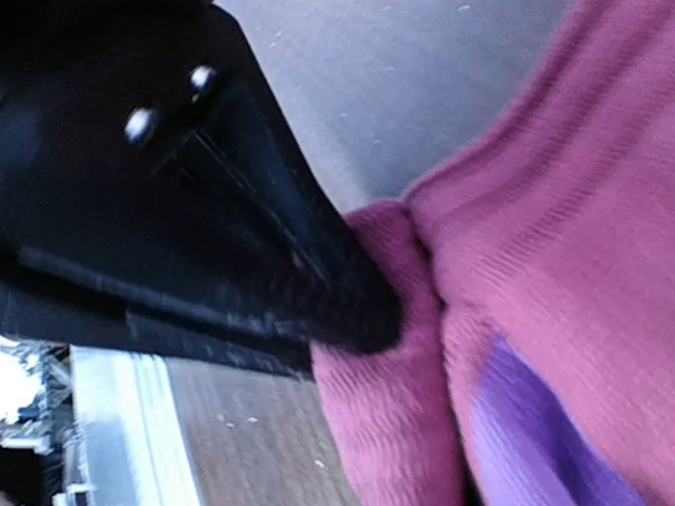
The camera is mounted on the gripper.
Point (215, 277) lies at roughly 2.9 in from the camera.
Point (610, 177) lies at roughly 2.9 in from the camera.
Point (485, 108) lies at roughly 4.0 in from the camera.
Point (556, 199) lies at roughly 3.2 in from the camera.
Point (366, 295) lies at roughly 3.7 in from the camera.
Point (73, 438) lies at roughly 27.8 in from the camera.
